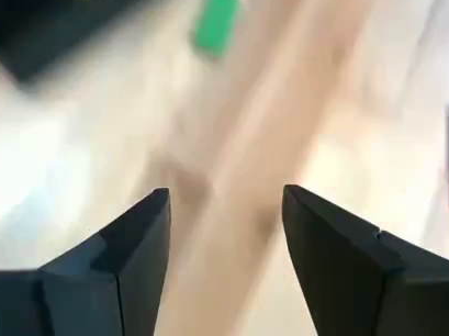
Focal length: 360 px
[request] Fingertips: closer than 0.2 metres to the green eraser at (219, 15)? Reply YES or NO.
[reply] YES
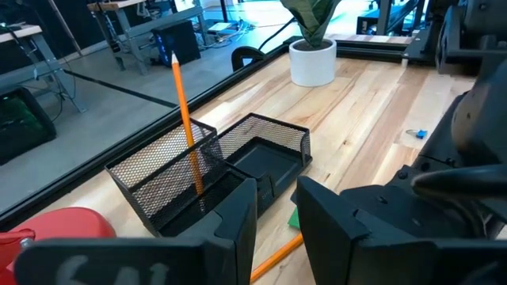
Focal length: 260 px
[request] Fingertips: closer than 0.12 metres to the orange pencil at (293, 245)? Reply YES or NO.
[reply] NO
